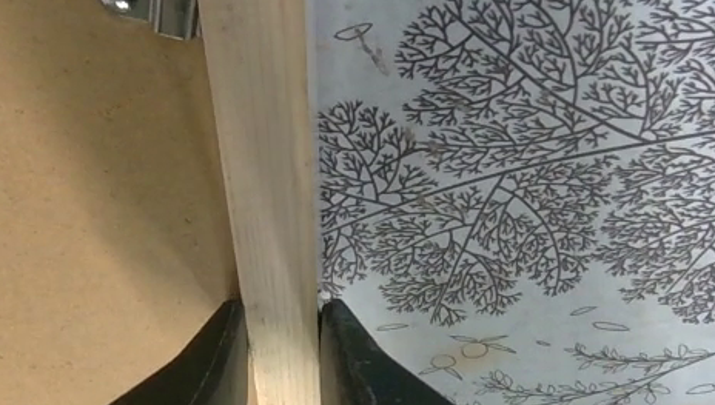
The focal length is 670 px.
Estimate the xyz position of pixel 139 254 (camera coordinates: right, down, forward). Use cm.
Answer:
(-4.9, 1.2, 14.4)

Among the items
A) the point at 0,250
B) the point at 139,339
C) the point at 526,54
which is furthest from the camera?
the point at 139,339

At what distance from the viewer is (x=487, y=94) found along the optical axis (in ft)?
0.414

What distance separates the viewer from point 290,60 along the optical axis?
0.357ft

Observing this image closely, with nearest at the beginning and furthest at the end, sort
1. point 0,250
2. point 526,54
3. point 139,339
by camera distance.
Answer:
point 526,54, point 0,250, point 139,339

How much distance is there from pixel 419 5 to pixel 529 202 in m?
0.050

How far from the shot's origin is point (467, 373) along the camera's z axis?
7.12 inches

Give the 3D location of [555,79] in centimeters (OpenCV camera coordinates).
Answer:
(3.5, -2.2, 12.4)

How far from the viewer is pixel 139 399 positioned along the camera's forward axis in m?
0.085

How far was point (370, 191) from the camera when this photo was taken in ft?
0.461

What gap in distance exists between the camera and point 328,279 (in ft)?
0.517

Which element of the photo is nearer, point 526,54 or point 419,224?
point 526,54

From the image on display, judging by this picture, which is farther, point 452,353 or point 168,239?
point 452,353

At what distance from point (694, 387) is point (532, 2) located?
0.124 meters

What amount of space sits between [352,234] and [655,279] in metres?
0.070

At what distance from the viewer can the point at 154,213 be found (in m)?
0.136

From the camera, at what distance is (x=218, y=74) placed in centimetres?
10.7

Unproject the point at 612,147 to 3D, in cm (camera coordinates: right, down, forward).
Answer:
(4.8, -1.1, 13.4)

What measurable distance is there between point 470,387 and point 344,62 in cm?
10.5

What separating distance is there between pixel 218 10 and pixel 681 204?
0.101 m

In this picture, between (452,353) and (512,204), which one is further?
(452,353)

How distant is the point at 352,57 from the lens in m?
0.121

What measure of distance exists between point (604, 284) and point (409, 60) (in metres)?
0.075
